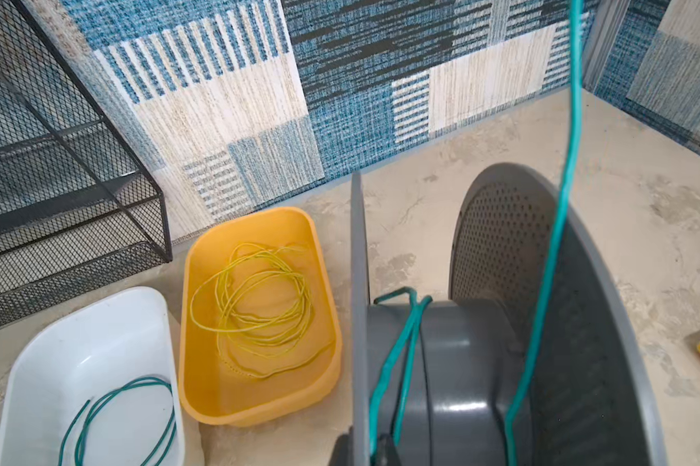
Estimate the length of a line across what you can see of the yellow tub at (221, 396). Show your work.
Physical size ≈ 17.3 cm
Opposite edges: (180, 336), (332, 300)
Apparent size = √((332 − 180)² + (336 − 300)²) = 156 px
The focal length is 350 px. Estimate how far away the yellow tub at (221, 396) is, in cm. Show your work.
Distance from the camera = focal length × physical size ÷ apparent size = 350 × 17.3 ÷ 156 = 38.8 cm
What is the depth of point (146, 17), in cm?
37.8
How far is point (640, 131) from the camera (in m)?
0.579
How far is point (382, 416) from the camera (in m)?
0.119
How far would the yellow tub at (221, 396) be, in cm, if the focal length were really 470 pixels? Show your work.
Distance from the camera = focal length × physical size ÷ apparent size = 470 × 17.3 ÷ 156 = 52.1 cm
